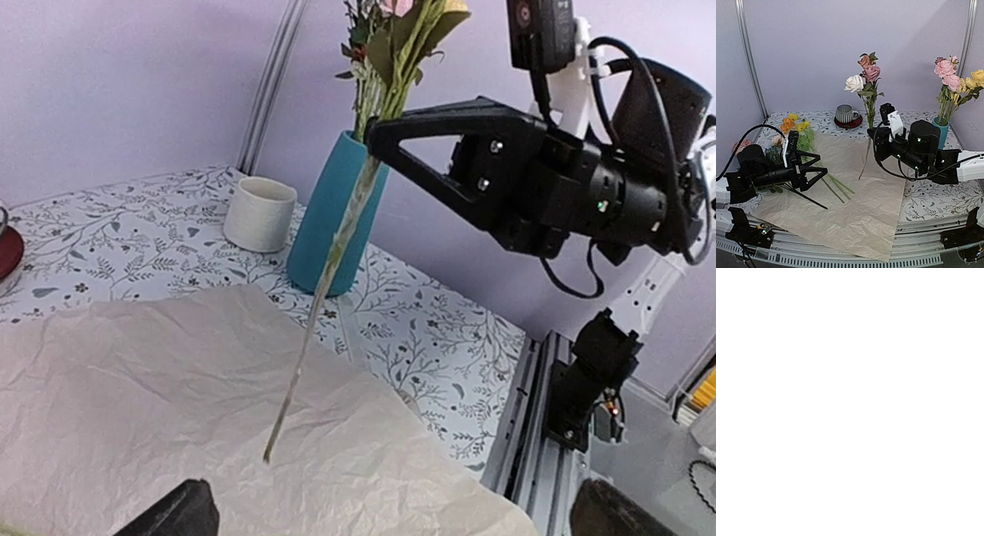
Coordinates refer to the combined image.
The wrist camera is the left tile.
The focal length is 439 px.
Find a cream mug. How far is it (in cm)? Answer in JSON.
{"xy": [261, 213], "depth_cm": 59.5}
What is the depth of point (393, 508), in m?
0.335
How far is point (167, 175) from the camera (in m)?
0.728
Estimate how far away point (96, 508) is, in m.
0.237
